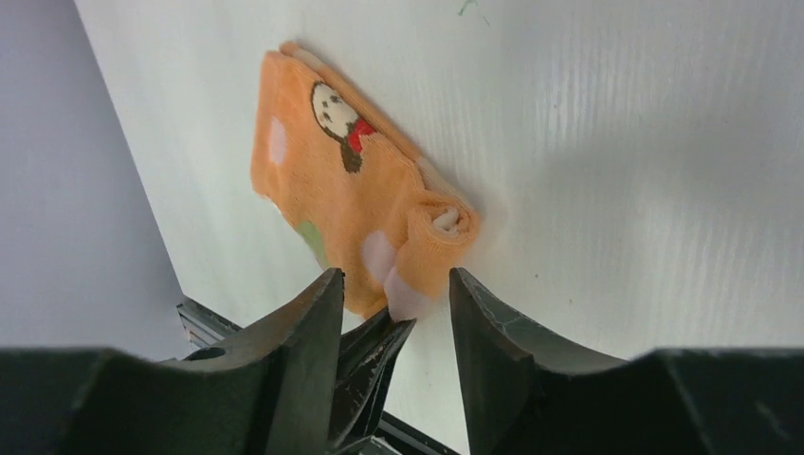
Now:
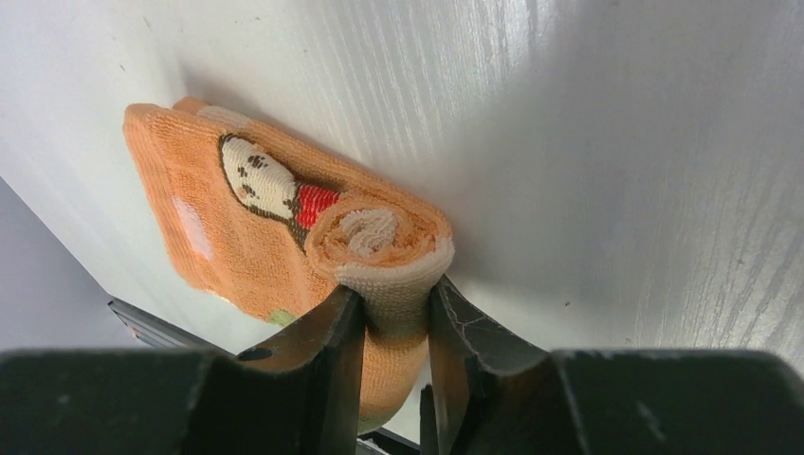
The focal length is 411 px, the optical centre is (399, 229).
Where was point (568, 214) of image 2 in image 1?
[538, 214]
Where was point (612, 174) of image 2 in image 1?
[560, 190]
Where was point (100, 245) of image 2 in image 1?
[203, 243]
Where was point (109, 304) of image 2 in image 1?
[178, 307]
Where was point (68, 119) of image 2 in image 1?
[230, 143]
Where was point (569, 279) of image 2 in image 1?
[539, 258]
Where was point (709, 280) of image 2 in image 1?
[610, 255]
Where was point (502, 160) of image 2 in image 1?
[505, 181]
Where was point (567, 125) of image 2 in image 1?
[538, 162]
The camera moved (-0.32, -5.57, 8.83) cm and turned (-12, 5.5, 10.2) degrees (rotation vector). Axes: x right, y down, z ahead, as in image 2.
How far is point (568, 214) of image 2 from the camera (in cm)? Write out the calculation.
Same point in image 1: (538, 214)
Lens distortion: small
Corrected for the turn = (538, 214) rotated by (12, -5.5, -10.2) degrees = (487, 106)
Shift in y = 106 - 214 = -108 px
Pixels from centre = 106 - 229 = -123 px
Depth = (focal length * move down - pixels from centre * move ahead) / shift = (411 * (-5.57) - (-123) * 8.83) / (-108) = (-2289.27 - (-1086.09)) / (-108) = -1203.18 / (-108) = 11.1 cm
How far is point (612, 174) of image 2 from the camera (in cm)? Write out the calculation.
Same point in image 1: (560, 190)
Lens distortion: small
Corrected for the turn = (560, 190) rotated by (12, -5.5, -10.2) degrees = (506, 78)
Shift in x = 506 - 612 = -106 px
Pixels from centre = 506 - 399 = 107 px
Depth = (focal length * move right - pixels from centre * move ahead) / shift = (411 * (-0.32) - 107 * 8.83) / (-106) = (-131.52 - 944.81) / (-106) = -1076.33 / (-106) = 10.2 cm
